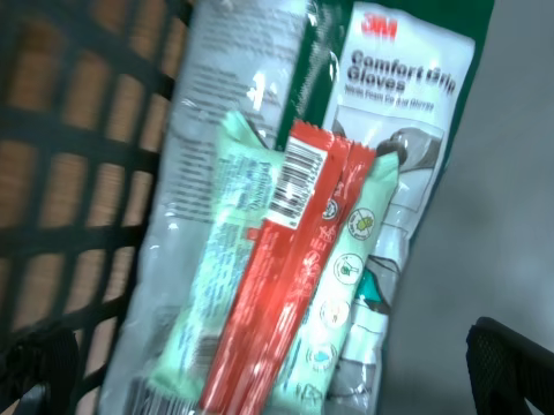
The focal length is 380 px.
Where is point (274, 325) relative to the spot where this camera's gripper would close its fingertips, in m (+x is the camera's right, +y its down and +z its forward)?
(0.001, 0.013, 0.053)

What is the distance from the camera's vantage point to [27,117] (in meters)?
0.109

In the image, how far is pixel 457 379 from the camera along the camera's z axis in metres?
0.181

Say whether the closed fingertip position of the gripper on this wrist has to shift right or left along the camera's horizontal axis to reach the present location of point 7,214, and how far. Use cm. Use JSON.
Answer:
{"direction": "left", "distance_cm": 7.9}

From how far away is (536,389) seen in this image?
0.066 m

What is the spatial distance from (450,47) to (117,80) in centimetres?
14.5

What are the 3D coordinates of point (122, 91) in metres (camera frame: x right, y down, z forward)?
(-0.060, -0.045, 0.145)

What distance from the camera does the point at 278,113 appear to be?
0.175m

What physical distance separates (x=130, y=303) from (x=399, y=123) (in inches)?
6.02

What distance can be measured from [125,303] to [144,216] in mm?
44

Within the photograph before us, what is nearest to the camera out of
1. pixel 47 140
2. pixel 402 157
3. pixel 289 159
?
pixel 47 140

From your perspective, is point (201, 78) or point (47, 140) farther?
point (201, 78)

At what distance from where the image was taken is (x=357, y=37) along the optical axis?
0.559 feet

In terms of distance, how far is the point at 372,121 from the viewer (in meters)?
0.170

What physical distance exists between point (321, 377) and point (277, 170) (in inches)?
3.44

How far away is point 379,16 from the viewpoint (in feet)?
0.557

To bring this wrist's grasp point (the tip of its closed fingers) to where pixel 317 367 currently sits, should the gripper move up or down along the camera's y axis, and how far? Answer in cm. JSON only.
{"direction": "down", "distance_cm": 3.2}

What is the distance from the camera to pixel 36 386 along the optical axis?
0.074 metres

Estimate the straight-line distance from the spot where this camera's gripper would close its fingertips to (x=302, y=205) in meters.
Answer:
0.059

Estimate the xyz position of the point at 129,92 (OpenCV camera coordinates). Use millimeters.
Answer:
(-59, -46, 149)

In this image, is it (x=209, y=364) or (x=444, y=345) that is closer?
(x=209, y=364)

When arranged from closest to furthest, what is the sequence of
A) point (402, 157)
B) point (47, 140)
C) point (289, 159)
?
point (47, 140) → point (289, 159) → point (402, 157)

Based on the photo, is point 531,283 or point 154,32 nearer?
point 154,32

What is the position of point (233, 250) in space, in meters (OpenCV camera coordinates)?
(-0.018, 0.018, 0.152)

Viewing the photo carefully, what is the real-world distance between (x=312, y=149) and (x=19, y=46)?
96 mm

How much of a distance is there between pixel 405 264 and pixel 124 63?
0.152 metres

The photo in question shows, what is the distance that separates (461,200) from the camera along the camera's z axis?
180 millimetres
